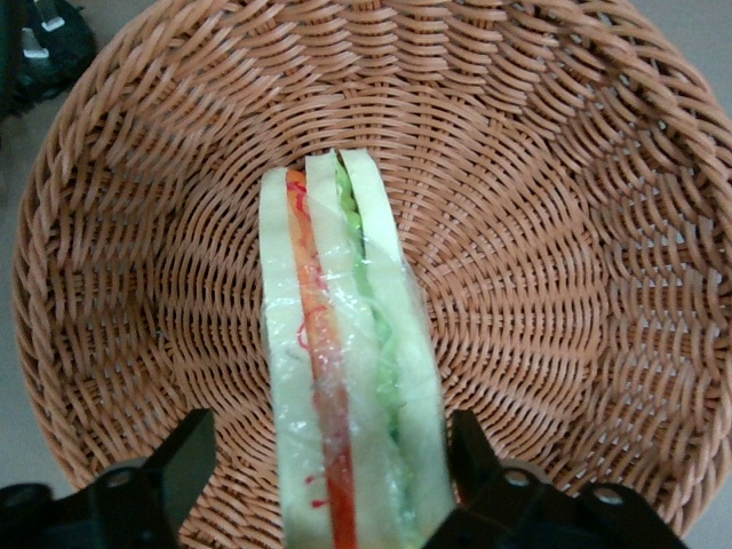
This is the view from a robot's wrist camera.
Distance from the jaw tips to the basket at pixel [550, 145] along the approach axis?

0.048 metres in the pointing direction.

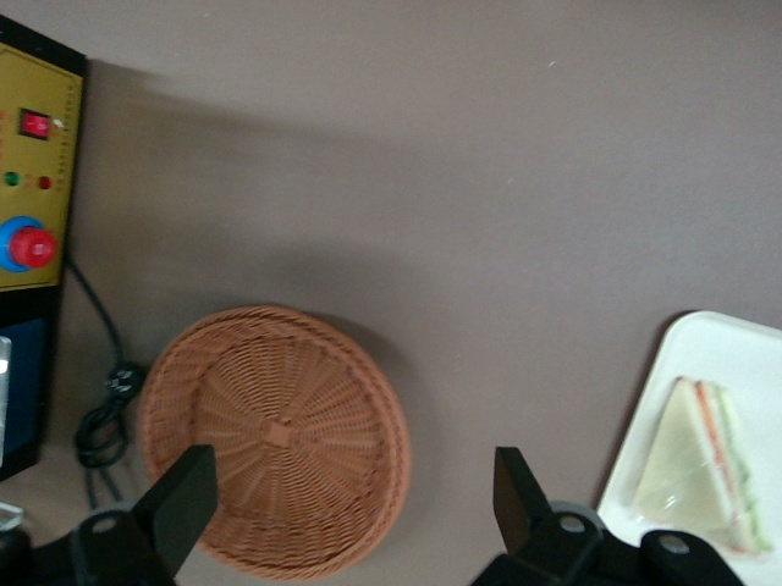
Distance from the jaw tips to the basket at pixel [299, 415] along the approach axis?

0.329 metres in the pointing direction.

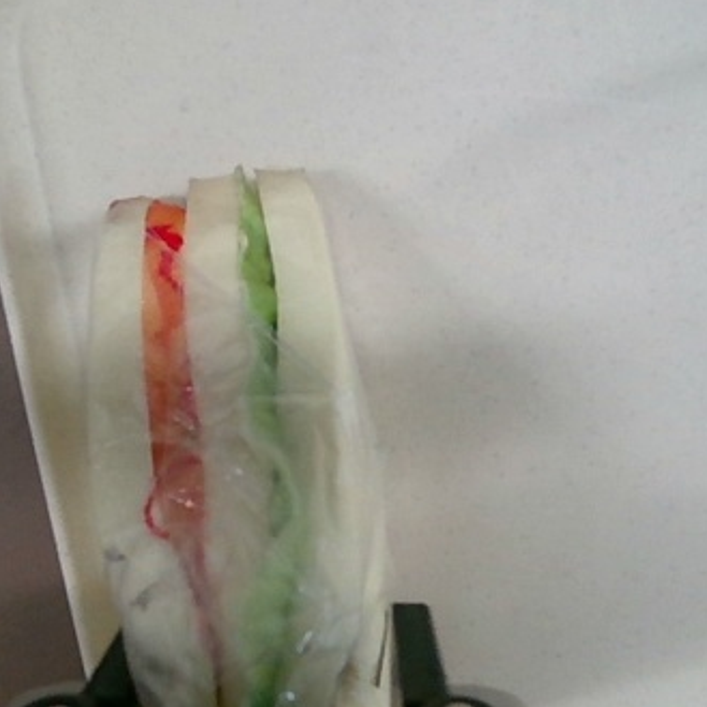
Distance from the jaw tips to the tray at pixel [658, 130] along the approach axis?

0.035 metres in the pointing direction.

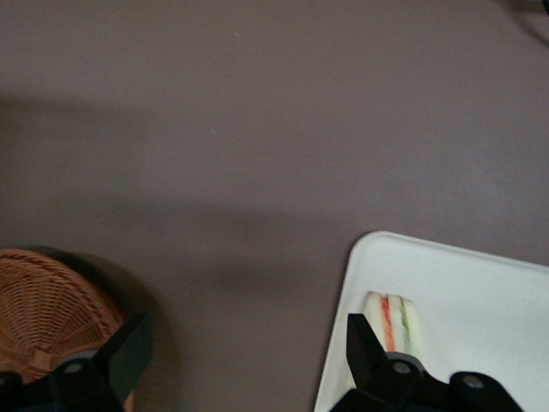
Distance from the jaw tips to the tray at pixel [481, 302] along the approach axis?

0.165 metres in the pointing direction.

